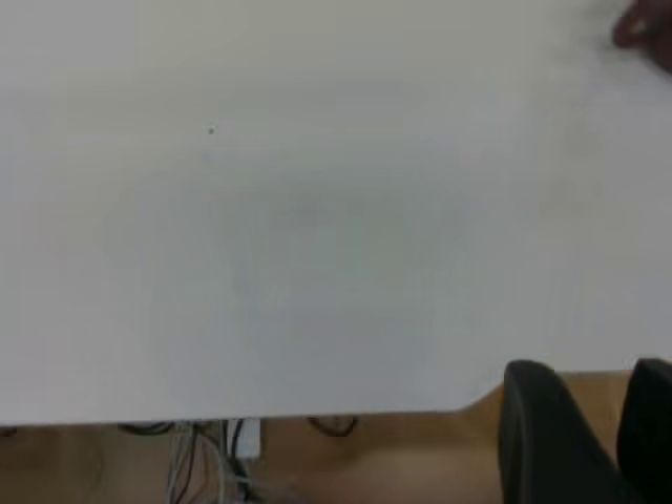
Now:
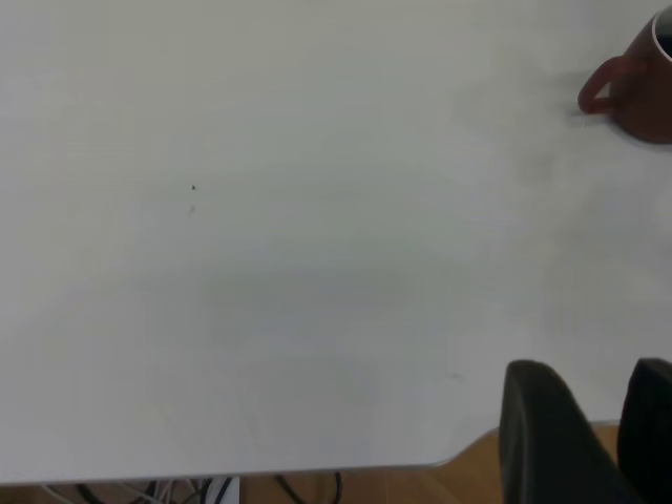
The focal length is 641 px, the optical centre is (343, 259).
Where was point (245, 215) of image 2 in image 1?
[261, 158]
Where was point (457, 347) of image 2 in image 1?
[475, 295]
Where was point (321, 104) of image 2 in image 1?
[339, 36]
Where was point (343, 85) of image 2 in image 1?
[363, 15]
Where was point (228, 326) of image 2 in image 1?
[246, 272]
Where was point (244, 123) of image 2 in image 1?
[258, 57]
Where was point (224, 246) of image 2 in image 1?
[240, 190]
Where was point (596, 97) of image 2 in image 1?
[632, 30]
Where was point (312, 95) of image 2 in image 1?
[329, 26]
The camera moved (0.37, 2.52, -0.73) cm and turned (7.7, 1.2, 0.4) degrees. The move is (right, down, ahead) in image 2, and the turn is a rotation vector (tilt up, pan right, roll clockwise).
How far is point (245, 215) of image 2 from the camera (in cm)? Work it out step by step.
Match in image 1: (261, 158)
Lens distortion: small
Corrected for the turn = (261, 158) rotated by (-7.7, -1.2, -0.4) degrees = (248, 245)
Disparity in y = 245 - 215 = 30 px
Pixels from centre = 245 - 259 = -14 px
Depth = (focal length * move down - pixels from centre * move ahead) / disparity = (641 * 2.52 - (-14) * (-0.73)) / 30 = (1615.32 - 10.22) / 30 = 1605.1 / 30 = 53.5 cm
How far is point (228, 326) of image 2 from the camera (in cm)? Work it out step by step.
Match in image 1: (246, 272)
Lens distortion: small
Corrected for the turn = (246, 272) rotated by (-7.7, -1.2, -0.4) degrees = (231, 360)
Disparity in y = 360 - 326 = 34 px
Pixels from centre = 360 - 259 = 101 px
Depth = (focal length * move down - pixels from centre * move ahead) / disparity = (641 * 2.52 - 101 * (-0.73)) / 34 = (1615.32 - (-73.73)) / 34 = 1689.05 / 34 = 49.7 cm
